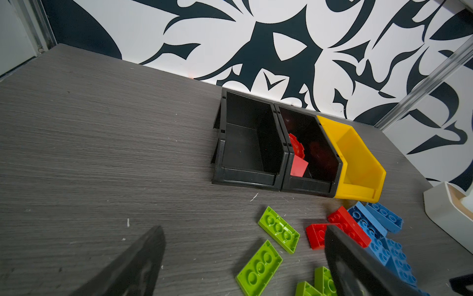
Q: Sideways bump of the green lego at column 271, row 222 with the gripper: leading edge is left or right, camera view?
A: right
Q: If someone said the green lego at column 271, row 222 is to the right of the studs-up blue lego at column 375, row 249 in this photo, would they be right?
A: no
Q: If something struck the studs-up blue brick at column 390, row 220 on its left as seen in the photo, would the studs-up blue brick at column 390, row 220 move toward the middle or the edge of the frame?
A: the edge
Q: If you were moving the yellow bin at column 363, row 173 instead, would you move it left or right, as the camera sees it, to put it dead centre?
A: left
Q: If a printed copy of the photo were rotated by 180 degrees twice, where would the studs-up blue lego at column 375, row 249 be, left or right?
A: right
